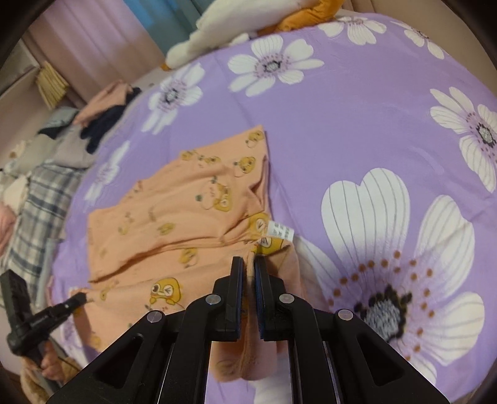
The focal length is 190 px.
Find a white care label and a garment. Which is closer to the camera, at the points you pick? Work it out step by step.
White care label: pixel (281, 231), depth ~ 14.5 cm
Garment: pixel (186, 210), depth ~ 21.1 cm
Compare the depths: 14.5 < 21.1
Answer: white care label
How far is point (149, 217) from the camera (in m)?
0.233
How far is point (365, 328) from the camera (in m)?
0.054
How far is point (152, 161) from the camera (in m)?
0.347
